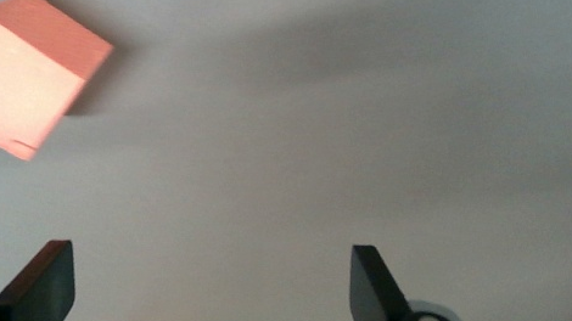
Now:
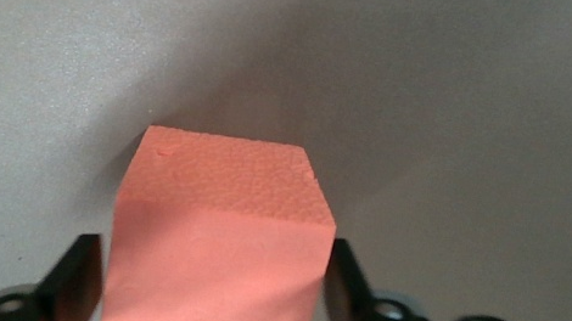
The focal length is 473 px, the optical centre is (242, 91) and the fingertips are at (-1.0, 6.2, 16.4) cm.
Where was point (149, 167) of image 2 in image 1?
[7, 7]
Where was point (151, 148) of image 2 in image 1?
[18, 1]
